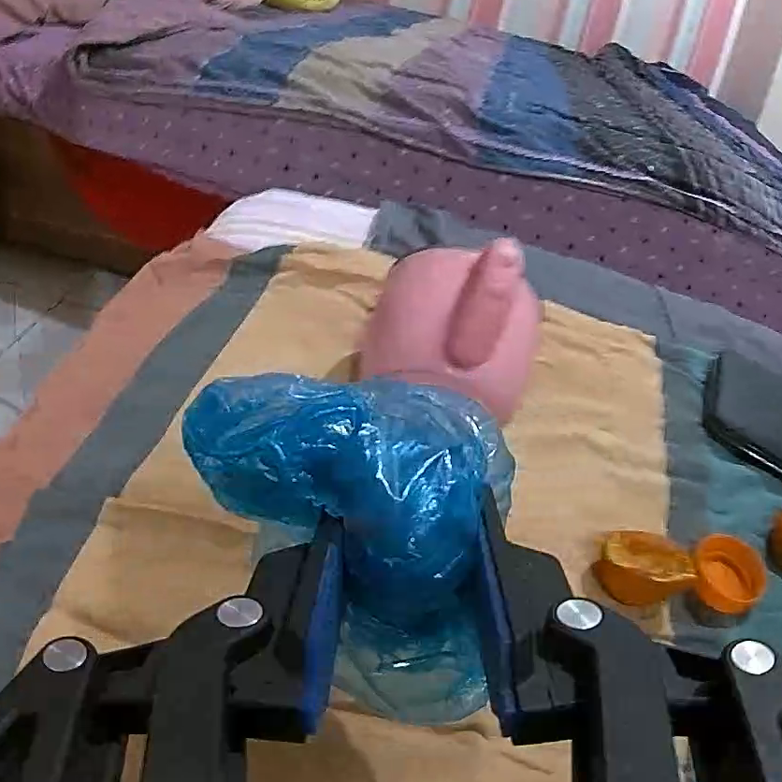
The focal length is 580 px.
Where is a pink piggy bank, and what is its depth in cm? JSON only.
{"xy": [456, 320], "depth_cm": 21.5}
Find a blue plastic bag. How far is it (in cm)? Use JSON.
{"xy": [398, 459], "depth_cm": 10.3}
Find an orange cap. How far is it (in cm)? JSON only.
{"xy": [731, 572], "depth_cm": 22.9}
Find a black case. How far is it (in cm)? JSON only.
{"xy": [758, 412], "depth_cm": 29.8}
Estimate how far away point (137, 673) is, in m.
0.07
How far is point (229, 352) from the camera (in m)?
0.28
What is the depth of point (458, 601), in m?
0.10
